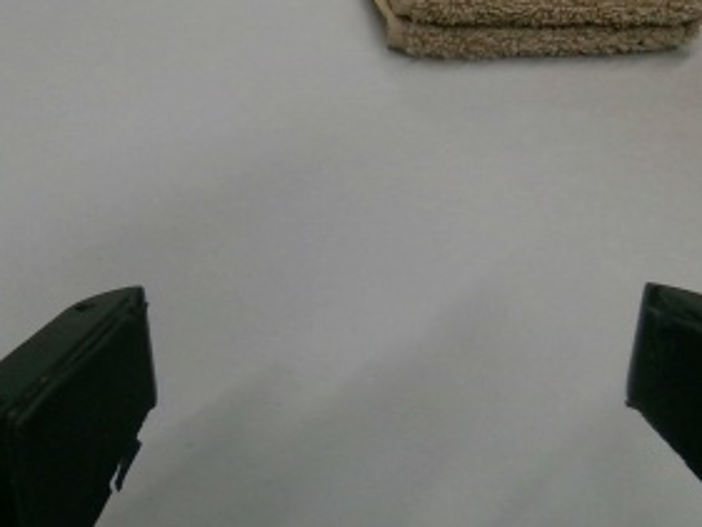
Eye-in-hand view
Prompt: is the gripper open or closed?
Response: it's open, with its fingers wide apart.

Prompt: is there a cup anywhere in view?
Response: no, there's no cup.

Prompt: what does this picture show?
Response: a mostly bare, pale grey surface with part of a brown towel at the top and two dark gripper fingers at the sides.

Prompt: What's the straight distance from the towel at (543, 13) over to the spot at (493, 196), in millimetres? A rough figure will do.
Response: 80 millimetres

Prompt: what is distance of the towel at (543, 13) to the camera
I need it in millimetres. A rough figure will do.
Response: 199 millimetres

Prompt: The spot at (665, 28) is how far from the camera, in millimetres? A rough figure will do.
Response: 212 millimetres

